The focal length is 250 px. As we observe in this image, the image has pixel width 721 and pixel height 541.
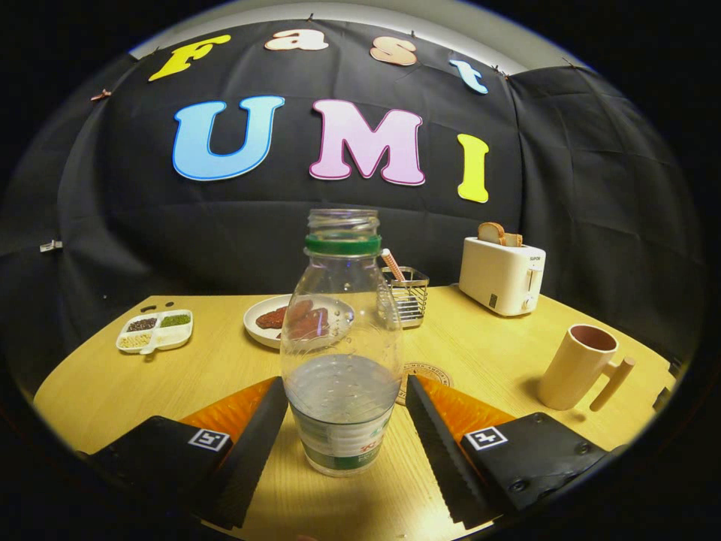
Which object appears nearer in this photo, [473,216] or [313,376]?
[313,376]

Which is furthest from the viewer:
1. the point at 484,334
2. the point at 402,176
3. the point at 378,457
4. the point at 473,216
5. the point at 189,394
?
the point at 473,216

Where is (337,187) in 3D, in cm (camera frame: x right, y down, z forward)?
(-5.7, -24.7, 60.2)

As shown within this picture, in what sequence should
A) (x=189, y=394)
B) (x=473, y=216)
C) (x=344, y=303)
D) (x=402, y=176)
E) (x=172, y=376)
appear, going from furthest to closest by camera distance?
(x=473, y=216) → (x=402, y=176) → (x=172, y=376) → (x=189, y=394) → (x=344, y=303)

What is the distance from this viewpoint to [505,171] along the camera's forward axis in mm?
828

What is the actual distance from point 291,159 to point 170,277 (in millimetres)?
489

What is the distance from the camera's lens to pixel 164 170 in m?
0.44

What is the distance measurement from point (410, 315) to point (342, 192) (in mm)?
397

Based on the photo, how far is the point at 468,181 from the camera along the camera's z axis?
2.486 ft

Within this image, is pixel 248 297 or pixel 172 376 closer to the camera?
pixel 172 376

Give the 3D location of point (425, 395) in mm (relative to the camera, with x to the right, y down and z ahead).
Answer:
(35, 75, 111)

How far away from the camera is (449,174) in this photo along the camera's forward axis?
2.356 feet

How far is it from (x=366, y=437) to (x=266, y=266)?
56.6 cm

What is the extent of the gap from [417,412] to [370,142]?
700 millimetres

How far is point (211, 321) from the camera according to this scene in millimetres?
411

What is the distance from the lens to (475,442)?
0.192 ft

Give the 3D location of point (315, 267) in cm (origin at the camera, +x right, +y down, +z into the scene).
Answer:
(-1.8, -0.1, 9.9)

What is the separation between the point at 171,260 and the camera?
51.8 cm

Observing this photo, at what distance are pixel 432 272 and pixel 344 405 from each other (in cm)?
70.7

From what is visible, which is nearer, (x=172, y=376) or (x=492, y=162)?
(x=172, y=376)

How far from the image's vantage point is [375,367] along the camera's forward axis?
0.10 m

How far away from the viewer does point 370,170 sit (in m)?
0.62

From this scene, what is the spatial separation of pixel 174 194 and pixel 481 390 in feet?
2.52
